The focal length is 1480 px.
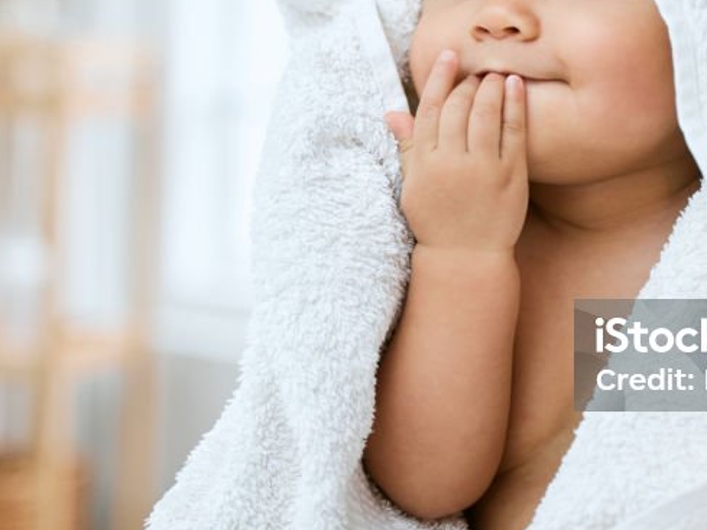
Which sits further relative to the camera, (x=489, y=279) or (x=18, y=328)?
(x=18, y=328)

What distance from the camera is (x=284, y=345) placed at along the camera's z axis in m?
0.81

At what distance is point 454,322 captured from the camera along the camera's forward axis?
81cm

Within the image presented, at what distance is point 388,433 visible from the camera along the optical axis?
0.83 m

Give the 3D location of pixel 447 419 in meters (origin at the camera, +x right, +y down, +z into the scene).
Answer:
(0.05, 0.08, 0.82)

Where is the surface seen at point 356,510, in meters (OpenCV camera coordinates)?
(0.00, 0.13, 0.82)

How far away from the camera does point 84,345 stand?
7.13 feet

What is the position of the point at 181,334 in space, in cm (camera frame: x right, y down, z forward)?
(-28, 11, 246)

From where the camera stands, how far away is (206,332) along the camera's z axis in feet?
7.97

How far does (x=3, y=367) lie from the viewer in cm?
212

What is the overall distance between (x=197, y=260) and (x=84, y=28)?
0.45 meters

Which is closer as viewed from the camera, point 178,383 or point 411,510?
point 411,510

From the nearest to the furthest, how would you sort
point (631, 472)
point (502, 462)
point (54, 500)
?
point (631, 472) < point (502, 462) < point (54, 500)

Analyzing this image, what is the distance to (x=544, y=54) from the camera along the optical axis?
2.70ft

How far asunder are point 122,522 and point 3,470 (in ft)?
0.74

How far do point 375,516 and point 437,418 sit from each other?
7 cm

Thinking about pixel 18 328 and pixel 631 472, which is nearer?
pixel 631 472

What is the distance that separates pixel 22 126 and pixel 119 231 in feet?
0.90

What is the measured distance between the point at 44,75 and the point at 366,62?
1.30 m

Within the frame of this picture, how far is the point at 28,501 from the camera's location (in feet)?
6.99

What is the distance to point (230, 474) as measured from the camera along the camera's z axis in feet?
2.67

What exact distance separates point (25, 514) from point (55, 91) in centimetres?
60

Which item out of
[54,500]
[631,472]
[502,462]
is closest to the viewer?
[631,472]
